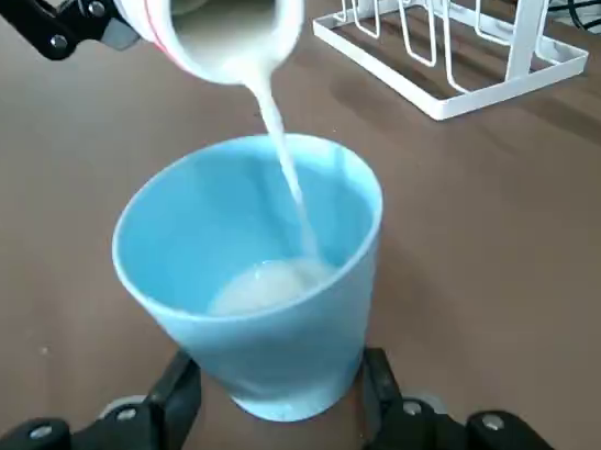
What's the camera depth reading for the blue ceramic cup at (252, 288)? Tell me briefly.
The camera is 172 mm from the blue ceramic cup at (252, 288).
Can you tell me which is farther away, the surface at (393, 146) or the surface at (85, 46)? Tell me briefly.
Probably the surface at (85, 46).
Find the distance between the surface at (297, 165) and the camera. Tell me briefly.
Estimated at 149 mm.
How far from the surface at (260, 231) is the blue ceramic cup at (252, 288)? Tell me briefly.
23 mm
